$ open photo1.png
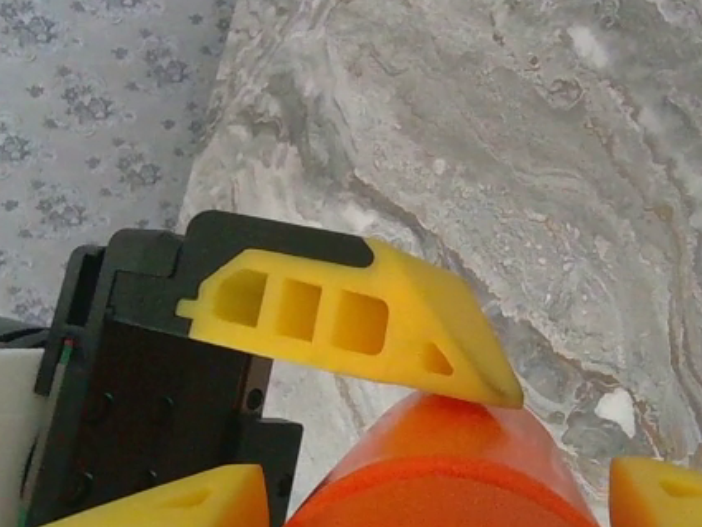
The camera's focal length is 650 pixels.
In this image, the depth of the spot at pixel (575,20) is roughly 12.6 inches.
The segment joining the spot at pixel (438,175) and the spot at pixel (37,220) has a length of 18.8 inches.
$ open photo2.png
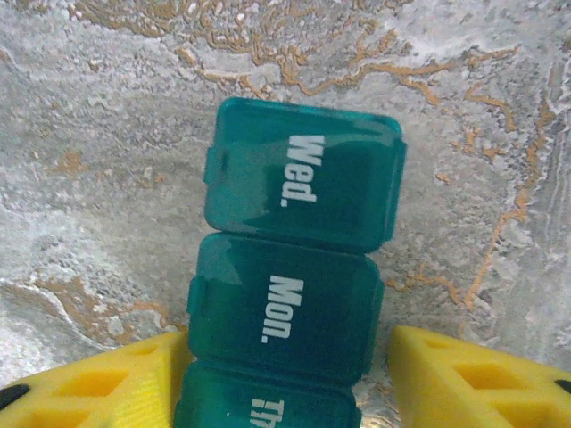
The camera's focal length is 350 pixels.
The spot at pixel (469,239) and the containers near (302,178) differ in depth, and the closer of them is the containers near (302,178).
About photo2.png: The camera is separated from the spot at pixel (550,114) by 3.5 inches.
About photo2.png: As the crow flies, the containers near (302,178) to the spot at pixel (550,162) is 2.7 inches.
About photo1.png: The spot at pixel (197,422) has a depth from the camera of 6.5 inches.
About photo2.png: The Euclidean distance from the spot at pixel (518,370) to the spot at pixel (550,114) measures 2.5 inches.
